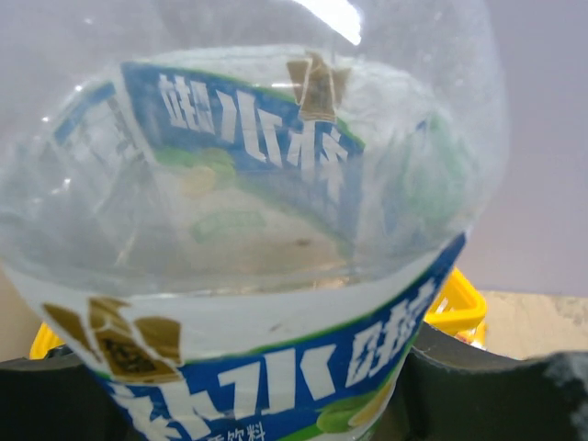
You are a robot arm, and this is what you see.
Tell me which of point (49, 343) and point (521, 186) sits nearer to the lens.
Point (49, 343) is closer to the camera.
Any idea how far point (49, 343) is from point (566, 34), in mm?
742 millimetres
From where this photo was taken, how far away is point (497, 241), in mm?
It's roughly 723 millimetres from the lens.
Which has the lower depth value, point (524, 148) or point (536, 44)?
point (536, 44)
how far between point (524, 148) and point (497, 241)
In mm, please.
Close to 198 millimetres.
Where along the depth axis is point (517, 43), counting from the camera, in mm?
That's 524 millimetres.
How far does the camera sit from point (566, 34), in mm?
518 millimetres from the camera.
